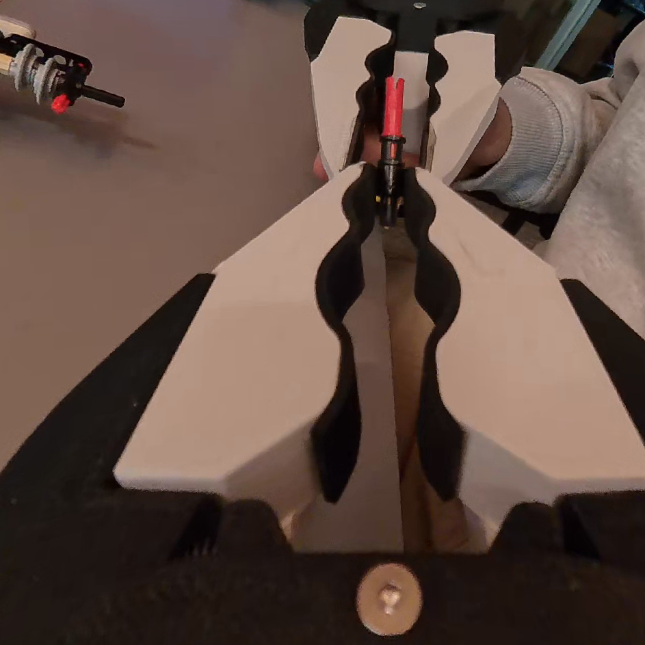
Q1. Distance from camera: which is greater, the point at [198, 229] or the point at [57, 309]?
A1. the point at [198, 229]

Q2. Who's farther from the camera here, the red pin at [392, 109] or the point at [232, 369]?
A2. the red pin at [392, 109]

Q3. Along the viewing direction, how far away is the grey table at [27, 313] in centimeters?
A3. 19.7 cm

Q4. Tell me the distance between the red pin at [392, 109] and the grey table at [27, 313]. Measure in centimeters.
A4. 13.8 cm

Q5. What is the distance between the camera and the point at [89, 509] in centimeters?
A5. 6.9 cm

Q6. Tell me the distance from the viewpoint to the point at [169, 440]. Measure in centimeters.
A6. 7.5 cm

